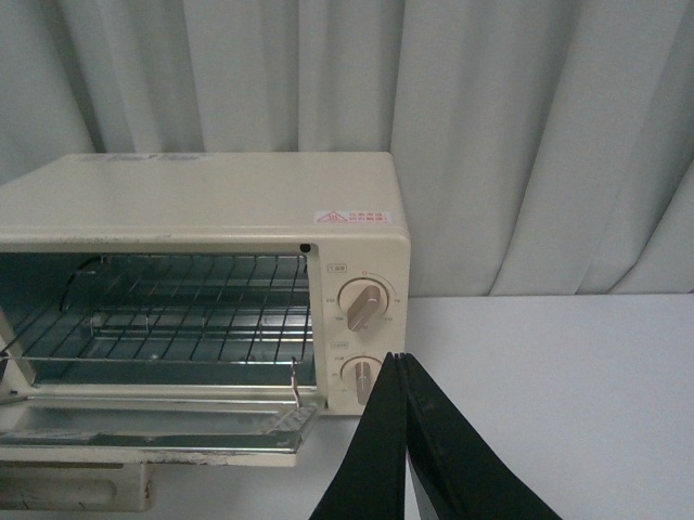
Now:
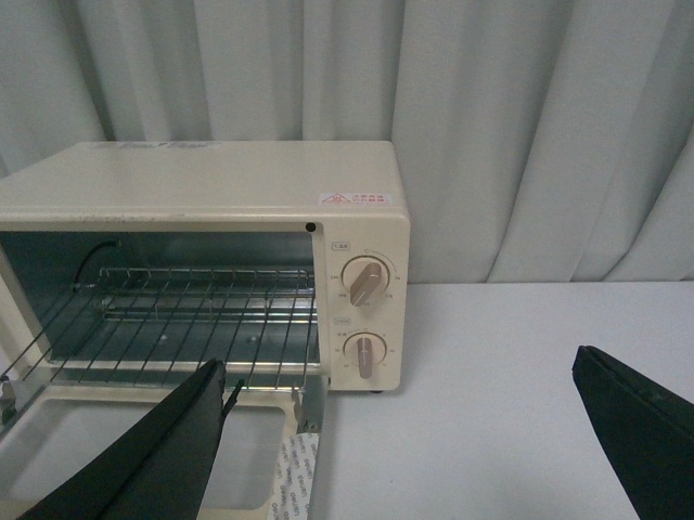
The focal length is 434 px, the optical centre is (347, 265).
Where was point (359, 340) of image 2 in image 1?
[357, 365]
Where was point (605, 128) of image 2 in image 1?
[613, 138]
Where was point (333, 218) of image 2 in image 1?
[329, 239]
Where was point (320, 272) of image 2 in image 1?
[316, 294]
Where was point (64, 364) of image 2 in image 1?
[49, 388]
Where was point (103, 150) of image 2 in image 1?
[91, 163]
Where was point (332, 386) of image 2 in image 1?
[329, 410]
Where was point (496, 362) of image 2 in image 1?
[499, 381]
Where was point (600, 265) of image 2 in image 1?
[606, 278]
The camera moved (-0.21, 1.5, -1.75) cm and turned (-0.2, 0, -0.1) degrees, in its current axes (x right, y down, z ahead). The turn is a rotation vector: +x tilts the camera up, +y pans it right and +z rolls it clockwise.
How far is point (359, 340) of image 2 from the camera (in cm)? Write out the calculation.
In image 1: (357, 365)
Lens distortion: small
With the camera's turn undone = (357, 365) rotated by (0.2, 0, 0.1) degrees = (357, 363)
Shift in y = 363 - 340 = 23 px
Pixels from centre = 363 - 265 = 98 px
Depth = (focal length × move down - pixels from centre × move ahead) / shift = (434 × 1.5 - 98 × (-1.75)) / 23 = (651 - (-171.5)) / 23 = 822.5 / 23 = 35.8 cm
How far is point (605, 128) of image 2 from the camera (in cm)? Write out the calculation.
In image 1: (613, 138)
Lens distortion: small
With the camera's turn undone = (613, 138) rotated by (0.2, 0, 0.1) degrees = (613, 137)
Shift in y = 137 - 128 = 9 px, too small to triangulate
Depth ≈ 44.1 cm
